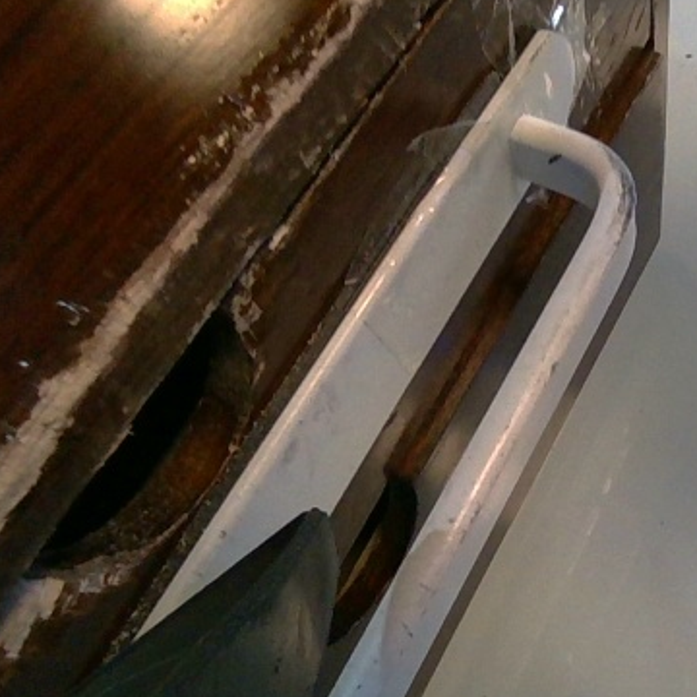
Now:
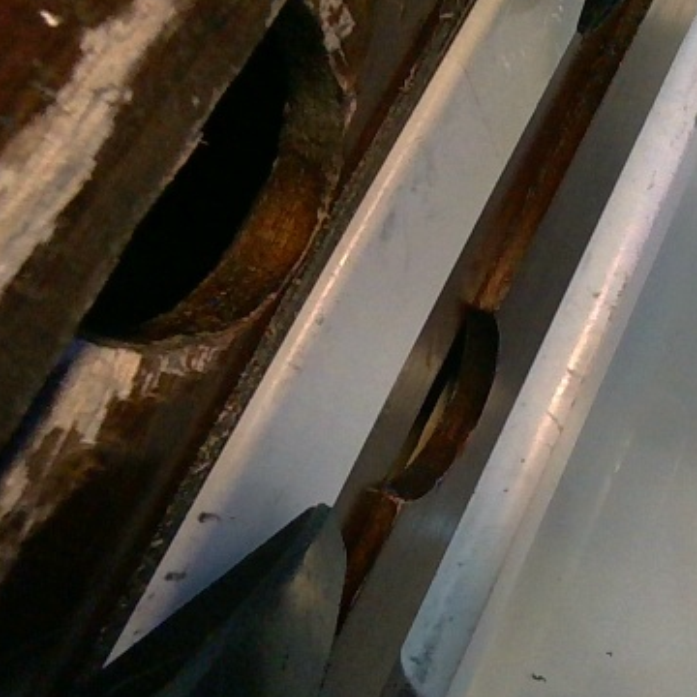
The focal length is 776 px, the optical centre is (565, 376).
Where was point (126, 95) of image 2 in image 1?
[69, 422]
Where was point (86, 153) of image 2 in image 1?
[34, 467]
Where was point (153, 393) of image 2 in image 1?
[72, 610]
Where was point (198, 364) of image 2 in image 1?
[114, 580]
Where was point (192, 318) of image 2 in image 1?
[116, 536]
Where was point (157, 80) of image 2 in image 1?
[95, 405]
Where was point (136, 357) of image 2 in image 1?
[60, 583]
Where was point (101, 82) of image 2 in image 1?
[50, 418]
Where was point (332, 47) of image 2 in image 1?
[242, 330]
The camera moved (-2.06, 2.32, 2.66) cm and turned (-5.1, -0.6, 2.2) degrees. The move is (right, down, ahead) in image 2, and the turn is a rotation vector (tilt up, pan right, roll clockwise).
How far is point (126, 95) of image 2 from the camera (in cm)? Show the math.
Match in image 1: (69, 422)
Lens distortion: small
With the camera's turn undone = (69, 422) rotated by (5.1, 0.6, -2.2) degrees = (82, 371)
Shift in y = 371 - 95 = 276 px
Pixels from centre = 371 - 376 = -5 px
Depth = (focal length · move down - pixels from centre · move ahead) / shift = (776 · 2.32 - (-5) · 2.66) / 276 = (1800.32 - (-13.3)) / 276 = 1813.62 / 276 = 6.6 cm
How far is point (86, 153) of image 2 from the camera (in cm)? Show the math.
Match in image 1: (34, 467)
Lens distortion: too large to triangulate
Depth by eye ≈ 6.3 cm
